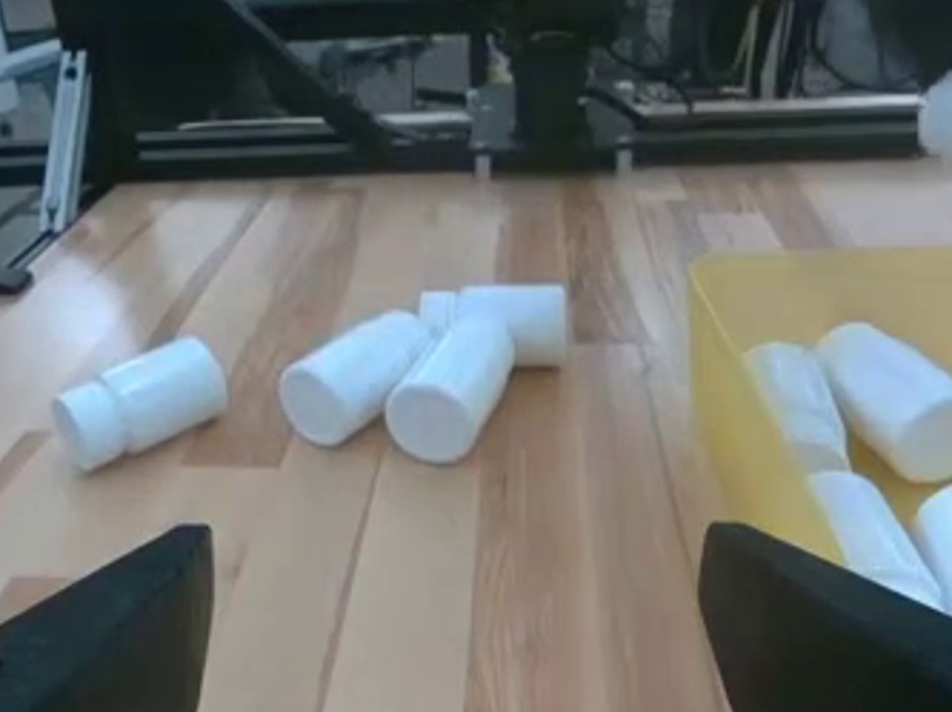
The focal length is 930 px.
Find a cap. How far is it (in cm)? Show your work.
Pixel: (92, 424)
Opposite edges: (78, 386), (104, 465)
Span in pixels = sqrt((104 - 78)**2 + (465 - 386)**2) = 83 px
Physical span ~ 3.6 cm
Depth = focal length * physical span / span in pixels = 930 * 3.6 / 83 = 40.3 cm
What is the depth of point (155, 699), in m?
0.086
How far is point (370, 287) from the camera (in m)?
0.558
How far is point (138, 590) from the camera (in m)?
0.086
